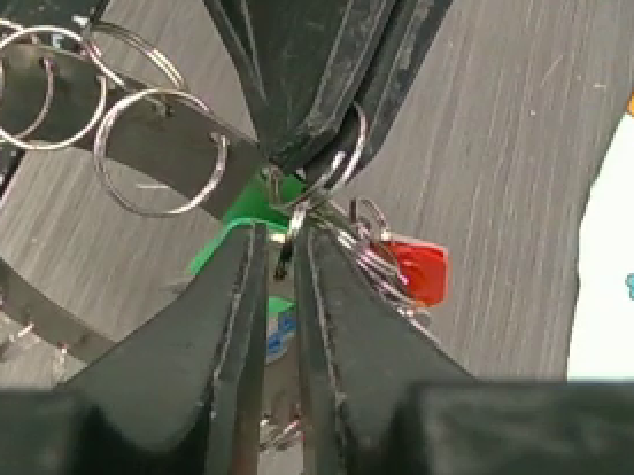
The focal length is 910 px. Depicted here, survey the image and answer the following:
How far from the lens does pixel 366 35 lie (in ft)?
0.511

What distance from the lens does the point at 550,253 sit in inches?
23.00

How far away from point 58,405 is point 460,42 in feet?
2.007

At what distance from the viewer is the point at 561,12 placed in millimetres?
661

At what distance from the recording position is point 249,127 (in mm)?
541

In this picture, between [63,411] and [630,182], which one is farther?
[630,182]

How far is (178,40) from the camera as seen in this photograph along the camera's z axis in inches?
21.49

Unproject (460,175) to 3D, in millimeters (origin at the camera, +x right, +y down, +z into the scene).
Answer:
(92, -41, 582)

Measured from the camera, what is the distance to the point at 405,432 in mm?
36

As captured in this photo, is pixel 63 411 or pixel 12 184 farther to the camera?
pixel 12 184

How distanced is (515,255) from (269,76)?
0.432 metres

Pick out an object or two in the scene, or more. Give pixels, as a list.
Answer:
- keys [412, 267]

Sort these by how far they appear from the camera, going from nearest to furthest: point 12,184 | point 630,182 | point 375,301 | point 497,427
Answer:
point 497,427, point 375,301, point 12,184, point 630,182

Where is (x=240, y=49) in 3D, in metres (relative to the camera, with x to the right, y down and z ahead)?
(-0.015, -0.037, 0.173)

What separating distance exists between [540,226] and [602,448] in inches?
22.44

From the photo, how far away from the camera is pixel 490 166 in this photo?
592mm

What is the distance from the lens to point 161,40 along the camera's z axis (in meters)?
0.542

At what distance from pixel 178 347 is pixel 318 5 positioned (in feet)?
0.292
